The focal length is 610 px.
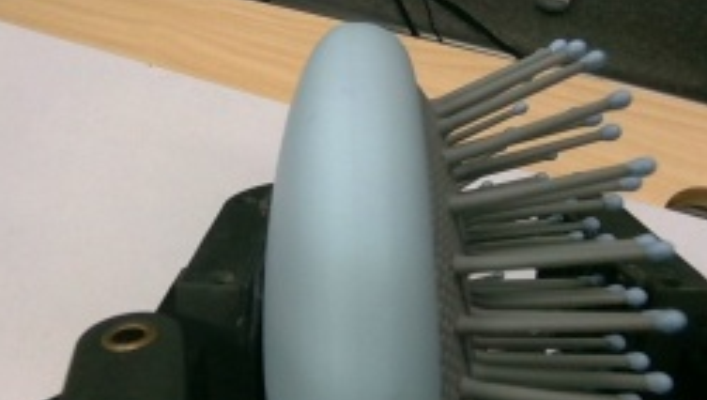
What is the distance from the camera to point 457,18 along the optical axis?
1.343 meters

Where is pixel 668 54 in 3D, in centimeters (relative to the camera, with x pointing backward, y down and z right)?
(-122.5, -29.4, 64.1)

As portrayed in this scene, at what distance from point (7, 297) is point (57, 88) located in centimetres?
14.8

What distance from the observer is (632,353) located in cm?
7.5

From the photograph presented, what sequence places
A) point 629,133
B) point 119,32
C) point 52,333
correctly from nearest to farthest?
point 52,333 → point 629,133 → point 119,32

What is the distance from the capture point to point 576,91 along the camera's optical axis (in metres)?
0.378

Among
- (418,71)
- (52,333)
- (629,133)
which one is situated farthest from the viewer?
(418,71)

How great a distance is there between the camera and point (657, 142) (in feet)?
1.147

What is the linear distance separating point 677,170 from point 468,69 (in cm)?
13.9

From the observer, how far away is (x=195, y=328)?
75mm

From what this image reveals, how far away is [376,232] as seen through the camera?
0.065m

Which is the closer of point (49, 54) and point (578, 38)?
point (49, 54)

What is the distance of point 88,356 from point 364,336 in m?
0.030

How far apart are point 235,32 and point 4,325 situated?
246 millimetres

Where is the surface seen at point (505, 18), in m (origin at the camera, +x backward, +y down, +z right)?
(-1.329, -0.398, 0.334)

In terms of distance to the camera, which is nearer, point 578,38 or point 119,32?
point 119,32

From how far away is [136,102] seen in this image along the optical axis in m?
0.384

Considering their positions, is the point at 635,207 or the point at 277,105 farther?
the point at 277,105

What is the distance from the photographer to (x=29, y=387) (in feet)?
0.939

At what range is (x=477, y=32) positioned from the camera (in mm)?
1313

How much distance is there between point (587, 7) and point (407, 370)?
142.8cm

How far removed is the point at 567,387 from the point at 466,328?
0.57 inches

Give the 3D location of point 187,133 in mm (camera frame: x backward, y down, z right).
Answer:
(-364, -39, -98)
